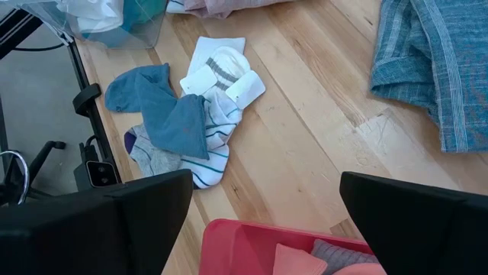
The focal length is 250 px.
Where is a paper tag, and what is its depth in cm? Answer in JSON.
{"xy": [200, 80], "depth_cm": 36.3}
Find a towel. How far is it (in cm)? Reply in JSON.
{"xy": [429, 73], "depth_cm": 25.5}
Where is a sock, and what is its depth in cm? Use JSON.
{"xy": [158, 161], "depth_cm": 32.5}
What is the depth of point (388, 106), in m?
0.283
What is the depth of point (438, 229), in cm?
6.4
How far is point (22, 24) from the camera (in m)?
0.545
